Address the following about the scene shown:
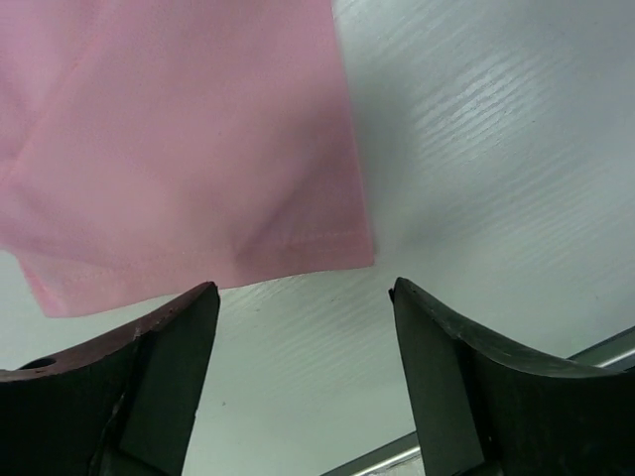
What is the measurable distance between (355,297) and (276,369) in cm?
5.9

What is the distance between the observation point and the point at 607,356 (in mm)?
181

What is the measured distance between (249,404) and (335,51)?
0.176 metres

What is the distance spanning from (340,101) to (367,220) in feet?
0.157

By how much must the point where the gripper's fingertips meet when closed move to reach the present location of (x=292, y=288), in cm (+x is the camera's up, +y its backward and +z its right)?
(-0.2, -2.8, -0.7)

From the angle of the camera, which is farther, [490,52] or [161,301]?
[161,301]

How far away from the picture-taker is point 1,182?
16.0 centimetres

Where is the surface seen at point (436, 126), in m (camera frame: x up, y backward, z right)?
(0.042, -0.144, 0.043)

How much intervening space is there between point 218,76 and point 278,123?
26 millimetres

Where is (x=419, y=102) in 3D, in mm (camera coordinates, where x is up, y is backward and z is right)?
(50, -141, 36)

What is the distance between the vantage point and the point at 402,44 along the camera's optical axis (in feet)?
0.437

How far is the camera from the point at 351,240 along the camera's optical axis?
0.541 ft

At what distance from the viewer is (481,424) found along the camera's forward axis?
0.073 meters

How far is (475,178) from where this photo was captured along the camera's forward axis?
0.152 metres

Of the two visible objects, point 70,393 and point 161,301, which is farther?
point 161,301

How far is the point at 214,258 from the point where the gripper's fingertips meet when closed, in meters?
0.048

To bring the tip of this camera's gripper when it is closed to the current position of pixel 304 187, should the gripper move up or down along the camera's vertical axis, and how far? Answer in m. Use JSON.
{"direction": "up", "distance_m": 0.040}

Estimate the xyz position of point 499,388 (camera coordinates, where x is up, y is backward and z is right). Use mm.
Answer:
(-25, -65, 30)

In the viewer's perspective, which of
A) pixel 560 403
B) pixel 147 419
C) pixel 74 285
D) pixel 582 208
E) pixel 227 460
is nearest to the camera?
pixel 560 403

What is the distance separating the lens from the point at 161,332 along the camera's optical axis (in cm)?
9.8

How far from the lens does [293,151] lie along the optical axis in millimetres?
151

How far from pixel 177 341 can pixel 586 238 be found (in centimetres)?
16.0

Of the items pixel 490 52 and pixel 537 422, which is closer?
pixel 537 422

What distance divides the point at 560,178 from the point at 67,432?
16.8 centimetres

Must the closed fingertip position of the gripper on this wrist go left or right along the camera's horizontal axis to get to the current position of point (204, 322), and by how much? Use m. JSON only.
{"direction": "left", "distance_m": 0.034}

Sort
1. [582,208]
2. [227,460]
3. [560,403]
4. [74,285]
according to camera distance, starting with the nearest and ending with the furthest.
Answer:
[560,403] → [582,208] → [74,285] → [227,460]

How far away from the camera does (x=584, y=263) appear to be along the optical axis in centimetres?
16.4
